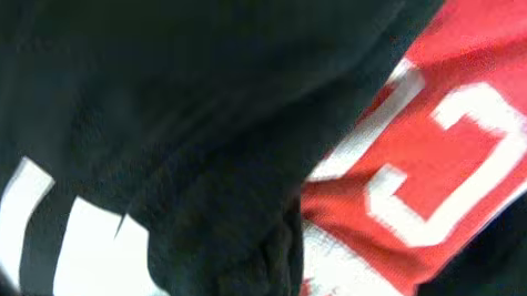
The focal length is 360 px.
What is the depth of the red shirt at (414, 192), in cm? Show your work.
True size ≈ 5.0 cm
Edges: (347, 137), (471, 239)
Apparent size = √((471 - 347)² + (239 - 137)²) = 161 px
Depth = focal length × true size / apparent size = 360 × 5.0 / 161 = 11.2 cm
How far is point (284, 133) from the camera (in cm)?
10.6
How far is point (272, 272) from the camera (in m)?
0.101
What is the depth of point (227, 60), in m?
0.103
